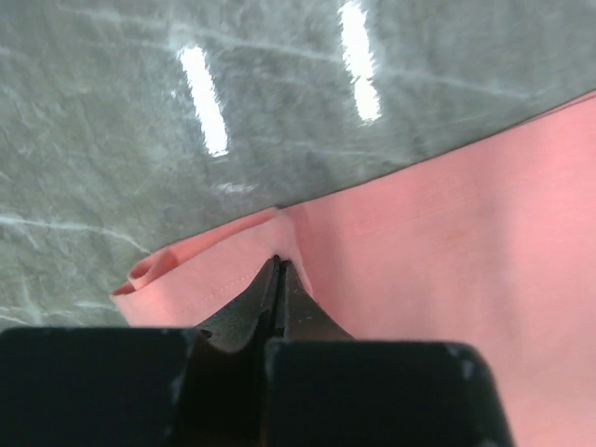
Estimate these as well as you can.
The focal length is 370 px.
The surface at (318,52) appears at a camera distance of 15.0 centimeters.
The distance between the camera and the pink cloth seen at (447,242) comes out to 17.3 centimeters.
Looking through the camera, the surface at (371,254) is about 17.6 centimeters away.
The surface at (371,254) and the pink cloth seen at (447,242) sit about 3.6 centimeters from each other.
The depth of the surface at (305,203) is 17.0 centimeters.
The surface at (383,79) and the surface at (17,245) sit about 19.6 centimeters from each other.
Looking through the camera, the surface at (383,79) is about 15.2 centimeters away.
